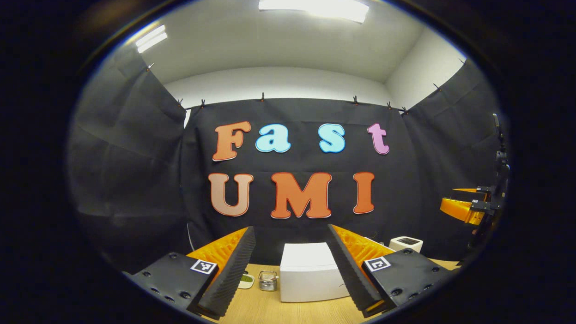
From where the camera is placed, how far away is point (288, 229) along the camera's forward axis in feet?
2.576

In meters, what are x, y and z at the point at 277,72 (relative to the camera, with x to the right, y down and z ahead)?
(-0.156, -1.632, 1.971)

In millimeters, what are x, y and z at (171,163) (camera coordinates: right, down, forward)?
(-773, 10, 761)

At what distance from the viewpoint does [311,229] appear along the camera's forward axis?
787 mm

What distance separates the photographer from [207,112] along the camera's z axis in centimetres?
102.9

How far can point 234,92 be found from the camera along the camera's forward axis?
1.830m

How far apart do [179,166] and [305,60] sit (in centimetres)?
235.5

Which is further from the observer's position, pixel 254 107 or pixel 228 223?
pixel 254 107

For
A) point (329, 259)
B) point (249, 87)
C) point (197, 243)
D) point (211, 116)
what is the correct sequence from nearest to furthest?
point (329, 259) < point (197, 243) < point (211, 116) < point (249, 87)

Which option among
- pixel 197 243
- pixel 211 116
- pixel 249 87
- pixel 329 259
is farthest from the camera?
pixel 249 87

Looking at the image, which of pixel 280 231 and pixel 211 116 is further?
pixel 211 116

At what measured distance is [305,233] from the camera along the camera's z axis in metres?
0.783

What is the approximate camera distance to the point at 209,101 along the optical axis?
43.40 inches

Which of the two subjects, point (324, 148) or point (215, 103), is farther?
point (215, 103)

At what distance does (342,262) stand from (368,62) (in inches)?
103.95

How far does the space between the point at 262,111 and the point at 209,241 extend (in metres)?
1.135

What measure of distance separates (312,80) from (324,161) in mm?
1807

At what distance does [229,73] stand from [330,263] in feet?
9.272

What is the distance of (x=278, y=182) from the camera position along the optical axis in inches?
33.05

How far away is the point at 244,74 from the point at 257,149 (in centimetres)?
191.2

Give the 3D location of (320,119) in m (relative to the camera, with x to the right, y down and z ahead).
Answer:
(0.231, -0.345, 0.995)

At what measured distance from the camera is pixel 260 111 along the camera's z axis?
1.034 meters

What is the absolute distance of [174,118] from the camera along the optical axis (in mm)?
832
